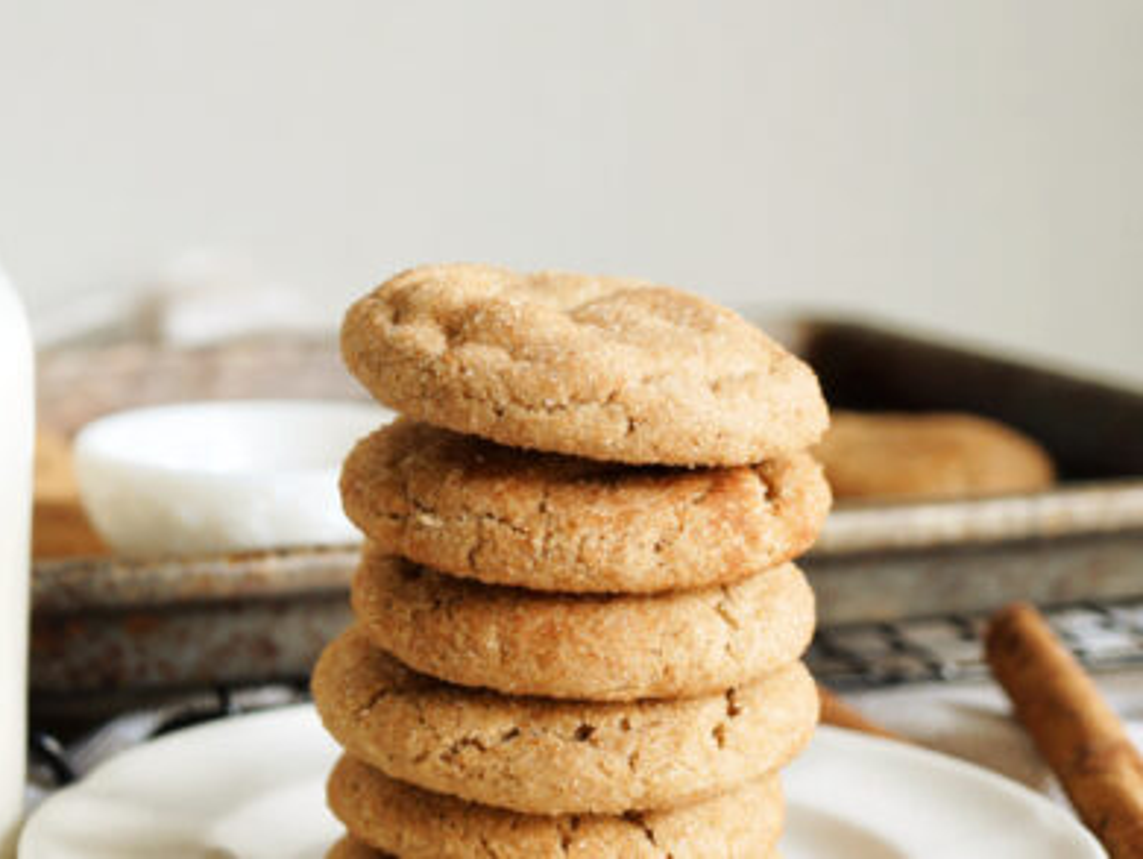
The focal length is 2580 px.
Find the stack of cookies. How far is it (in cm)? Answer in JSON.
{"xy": [572, 573], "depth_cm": 40.1}
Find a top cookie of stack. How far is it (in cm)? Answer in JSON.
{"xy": [584, 370], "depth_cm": 39.7}
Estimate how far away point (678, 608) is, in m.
0.41
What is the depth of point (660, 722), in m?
0.41
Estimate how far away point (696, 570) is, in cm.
40.5
